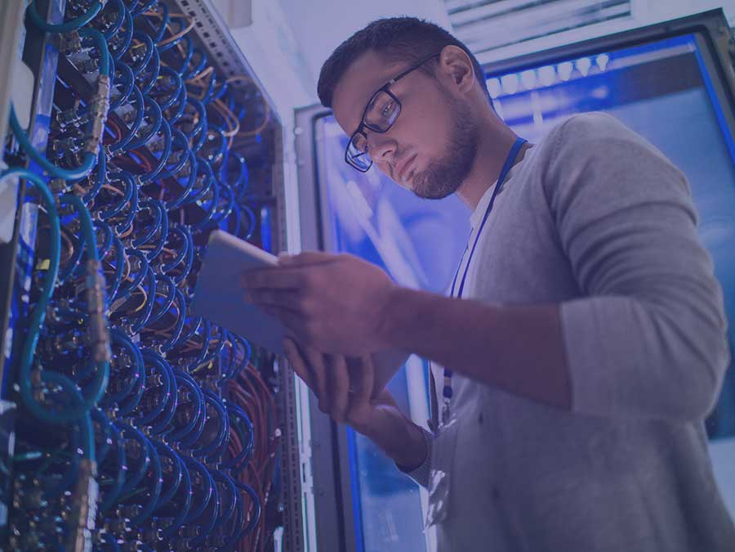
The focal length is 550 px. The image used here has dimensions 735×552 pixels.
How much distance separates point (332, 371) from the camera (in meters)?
0.93

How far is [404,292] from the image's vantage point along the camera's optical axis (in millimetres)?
705

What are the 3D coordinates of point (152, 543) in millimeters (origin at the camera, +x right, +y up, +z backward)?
(-408, -506, -1037)

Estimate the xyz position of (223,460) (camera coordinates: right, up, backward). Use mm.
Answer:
(-347, -444, -1316)

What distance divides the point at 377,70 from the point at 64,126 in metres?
0.68

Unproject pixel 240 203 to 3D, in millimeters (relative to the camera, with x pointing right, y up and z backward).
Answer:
(-379, 217, -1632)

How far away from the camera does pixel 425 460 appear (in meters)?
1.15

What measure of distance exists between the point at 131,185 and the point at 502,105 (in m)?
1.20

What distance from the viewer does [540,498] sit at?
734 millimetres

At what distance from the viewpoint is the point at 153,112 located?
3.84 feet

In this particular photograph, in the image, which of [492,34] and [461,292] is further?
[492,34]

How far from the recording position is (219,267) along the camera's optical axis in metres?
0.81

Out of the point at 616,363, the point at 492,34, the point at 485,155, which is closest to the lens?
the point at 616,363

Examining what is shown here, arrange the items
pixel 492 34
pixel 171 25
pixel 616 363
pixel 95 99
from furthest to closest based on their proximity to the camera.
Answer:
pixel 492 34 → pixel 171 25 → pixel 95 99 → pixel 616 363

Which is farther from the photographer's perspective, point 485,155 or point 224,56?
point 224,56

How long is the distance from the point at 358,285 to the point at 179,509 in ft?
2.47

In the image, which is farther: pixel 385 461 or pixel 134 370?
pixel 385 461

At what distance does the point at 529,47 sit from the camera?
1708 mm

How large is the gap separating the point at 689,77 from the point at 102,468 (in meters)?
1.82

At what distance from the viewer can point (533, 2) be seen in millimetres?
1646

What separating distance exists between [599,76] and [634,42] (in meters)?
0.13

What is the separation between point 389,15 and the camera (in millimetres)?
1638

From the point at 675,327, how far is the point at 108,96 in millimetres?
942
